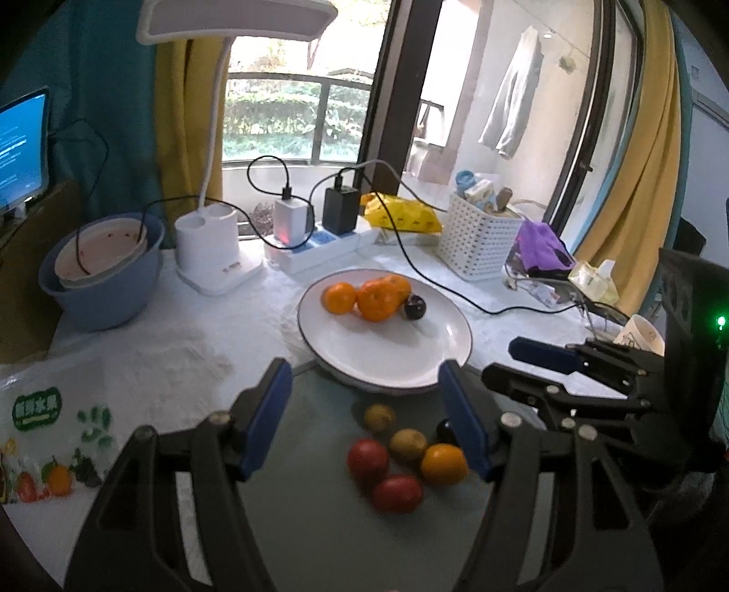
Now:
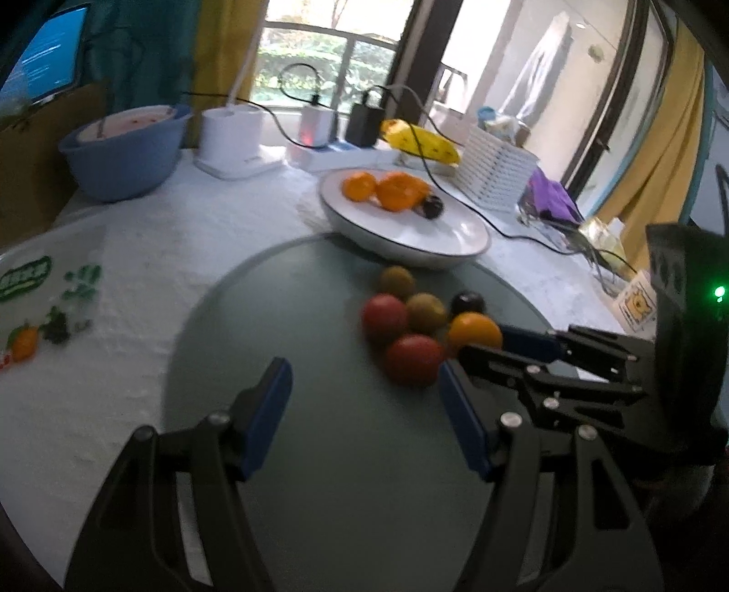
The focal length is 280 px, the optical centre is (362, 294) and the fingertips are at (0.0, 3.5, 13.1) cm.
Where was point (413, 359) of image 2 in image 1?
[394, 500]
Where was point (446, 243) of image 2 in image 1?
[428, 356]
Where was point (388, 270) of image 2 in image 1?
[370, 410]
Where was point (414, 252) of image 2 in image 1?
[394, 390]
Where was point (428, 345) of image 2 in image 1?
[409, 484]
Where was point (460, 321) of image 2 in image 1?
[432, 455]
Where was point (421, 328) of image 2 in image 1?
[406, 460]
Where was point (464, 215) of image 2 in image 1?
[447, 311]
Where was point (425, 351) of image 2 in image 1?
[407, 489]
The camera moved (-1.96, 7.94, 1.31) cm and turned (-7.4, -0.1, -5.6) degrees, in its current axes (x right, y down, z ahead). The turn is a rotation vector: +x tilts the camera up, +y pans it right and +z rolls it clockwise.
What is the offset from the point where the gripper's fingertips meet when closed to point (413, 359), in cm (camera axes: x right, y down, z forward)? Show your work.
In image 1: (394, 500)
Lens distortion: too large to triangulate
Estimated depth ~ 14.5 cm
Right of the camera = (x - centre x) * depth / focal length = (413 - 362) * 14.5 / 280 = 2.6 cm
Down from the camera = (y - centre y) * depth / focal length = (359 - 294) * 14.5 / 280 = 3.4 cm
From the fingertips = (right, down, depth) - fingertips = (2.6, 3.4, 14.5) - (0.0, 3.5, 13.1) = (2.6, -0.1, 1.4) cm
Between the fingers? maybe
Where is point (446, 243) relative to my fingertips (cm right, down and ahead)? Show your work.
In image 1: (428, 356)
Lens distortion: small
Without the rotation = (428, 356) rotated by (7.4, 0.1, 5.6) degrees = (423, 325)
Disparity in y = 325 - 243 = 82 px
Pixels from centre = 325 - 294 = 31 px
Depth = (focal length * move down - pixels from centre * move ahead) / disparity = (280 * 7.94 - 31 * 1.31) / 82 = (2223.2 - 40.61) / 82 = 2182.59 / 82 = 26.6 cm
Right of the camera ~ 8.3 cm
Down from the camera ~ -5.1 cm
From the fingertips = (right, down, depth) - fingertips = (8.3, -5.1, 26.6) - (0.0, 3.5, 13.1) = (8.3, -8.6, 13.5) cm
Between the fingers? no
